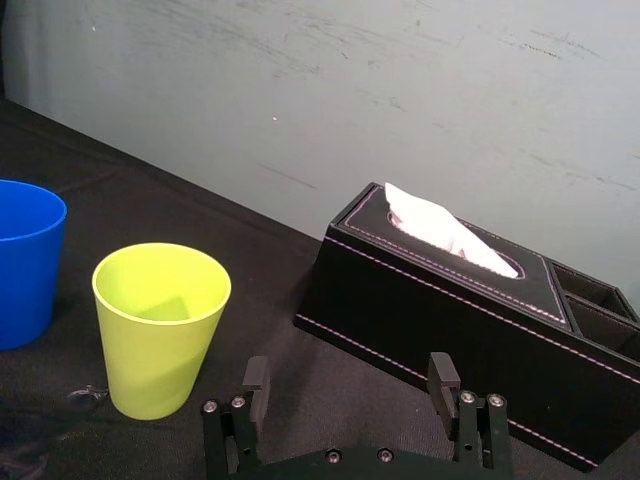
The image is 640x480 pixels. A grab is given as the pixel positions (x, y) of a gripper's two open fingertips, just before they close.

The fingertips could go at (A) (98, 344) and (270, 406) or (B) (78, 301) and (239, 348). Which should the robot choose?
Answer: B

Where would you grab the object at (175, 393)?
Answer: [[67, 316], [240, 327]]

